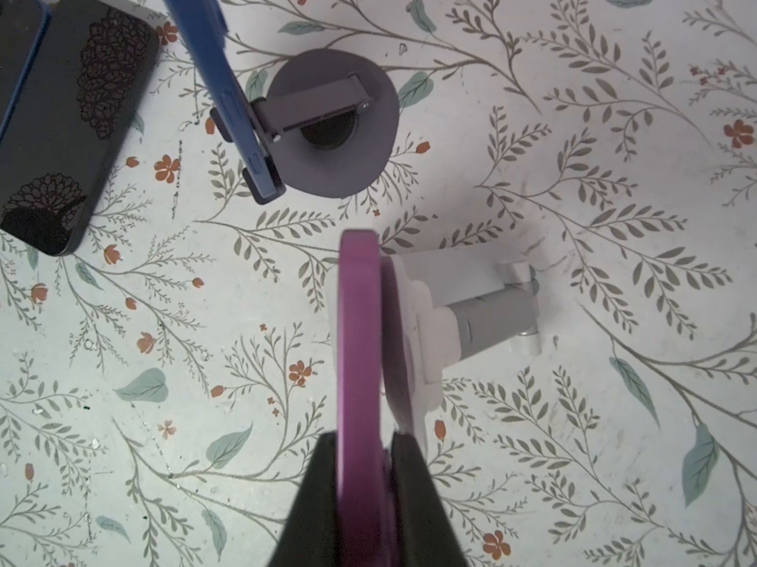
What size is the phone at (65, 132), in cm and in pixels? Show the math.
Physical span ≈ 14.6 cm
Edge pixels: (22, 240), (115, 9)
Span in the image = √((115 - 22)² + (240 - 9)²) = 249 px
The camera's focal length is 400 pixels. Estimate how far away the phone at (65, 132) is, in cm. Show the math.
Distance from the camera = focal length · physical span / span in the image = 400 · 14.6 / 249 = 23.5 cm
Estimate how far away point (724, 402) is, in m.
0.210
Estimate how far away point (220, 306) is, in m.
0.239
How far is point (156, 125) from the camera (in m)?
0.249
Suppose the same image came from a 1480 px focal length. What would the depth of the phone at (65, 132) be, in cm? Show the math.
Distance from the camera = focal length · physical span / span in the image = 1480 · 14.6 / 249 = 86.8 cm
